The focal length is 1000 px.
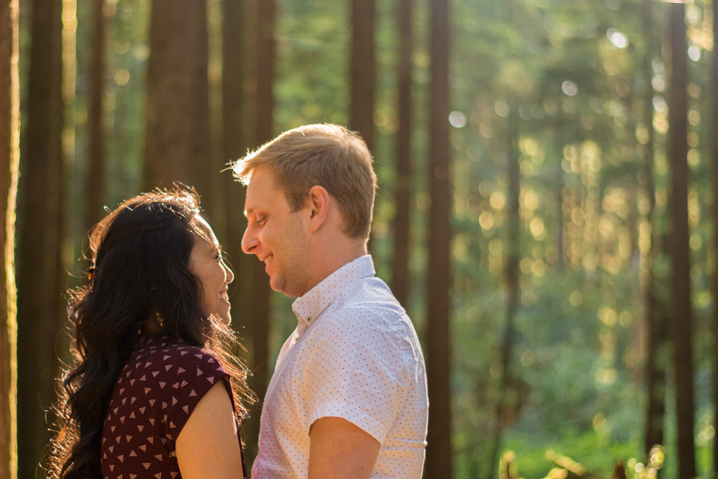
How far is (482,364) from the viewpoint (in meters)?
25.3

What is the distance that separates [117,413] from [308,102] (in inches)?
793

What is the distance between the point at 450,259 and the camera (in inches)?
608

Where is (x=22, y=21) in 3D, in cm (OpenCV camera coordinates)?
(-762, -495, 2211)

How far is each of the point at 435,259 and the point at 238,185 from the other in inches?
133

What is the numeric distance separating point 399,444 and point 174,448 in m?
0.57

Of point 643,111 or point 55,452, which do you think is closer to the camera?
point 55,452

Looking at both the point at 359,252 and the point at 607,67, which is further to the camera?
the point at 607,67

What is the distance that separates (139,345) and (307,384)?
459mm

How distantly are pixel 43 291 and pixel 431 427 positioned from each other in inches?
242

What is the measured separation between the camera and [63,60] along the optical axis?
1365 centimetres

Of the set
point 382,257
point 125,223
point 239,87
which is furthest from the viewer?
point 382,257

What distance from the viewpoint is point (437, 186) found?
15339 mm

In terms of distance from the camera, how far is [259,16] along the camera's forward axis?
16.2 meters

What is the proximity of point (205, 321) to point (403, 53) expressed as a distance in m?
14.4

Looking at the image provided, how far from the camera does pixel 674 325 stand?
15800 mm

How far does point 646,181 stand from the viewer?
21831mm

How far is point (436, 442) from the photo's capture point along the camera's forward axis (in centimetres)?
1481

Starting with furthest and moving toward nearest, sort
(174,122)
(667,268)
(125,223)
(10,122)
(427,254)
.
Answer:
(667,268)
(427,254)
(174,122)
(10,122)
(125,223)

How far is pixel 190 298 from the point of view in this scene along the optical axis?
258cm

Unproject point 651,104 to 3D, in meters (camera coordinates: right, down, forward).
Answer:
(6.33, -2.92, 22.66)

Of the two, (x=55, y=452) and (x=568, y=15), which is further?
(x=568, y=15)

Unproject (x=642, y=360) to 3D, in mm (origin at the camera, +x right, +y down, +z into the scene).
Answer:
(9768, 4221, 35753)
